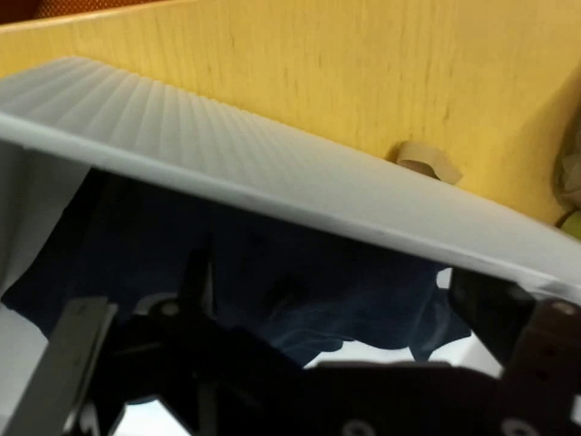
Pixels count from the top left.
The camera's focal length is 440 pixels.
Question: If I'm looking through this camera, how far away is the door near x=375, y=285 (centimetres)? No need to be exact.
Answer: not in this picture

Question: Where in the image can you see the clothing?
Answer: x=128, y=242

